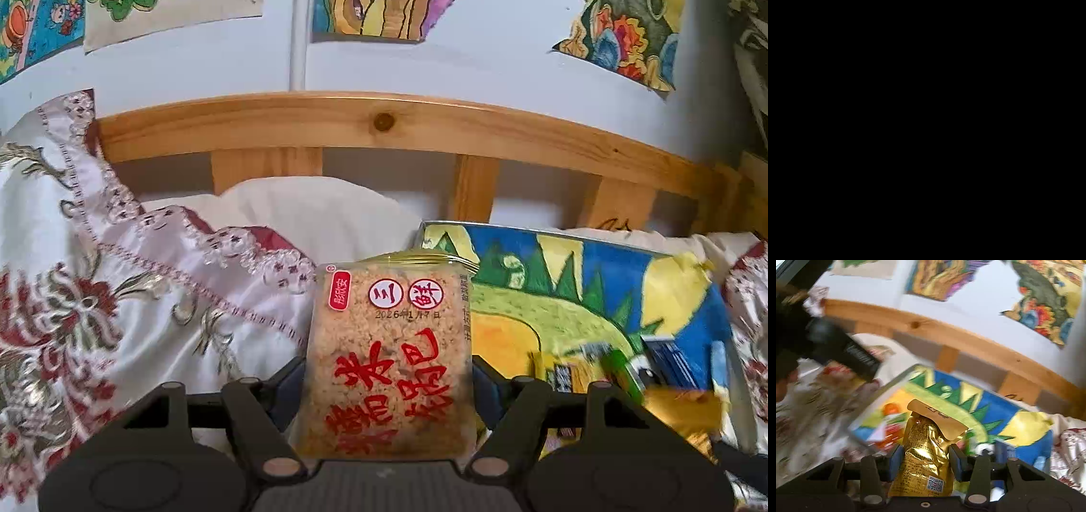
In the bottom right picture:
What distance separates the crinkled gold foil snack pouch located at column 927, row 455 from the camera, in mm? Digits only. 131
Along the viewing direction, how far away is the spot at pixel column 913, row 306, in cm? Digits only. 50.2
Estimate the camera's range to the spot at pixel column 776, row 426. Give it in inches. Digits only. 7.5
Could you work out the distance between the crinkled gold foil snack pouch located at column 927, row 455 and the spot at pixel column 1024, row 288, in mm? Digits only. 541
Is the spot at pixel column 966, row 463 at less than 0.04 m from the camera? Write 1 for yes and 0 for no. 0
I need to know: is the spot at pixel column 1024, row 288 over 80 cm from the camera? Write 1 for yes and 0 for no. 0
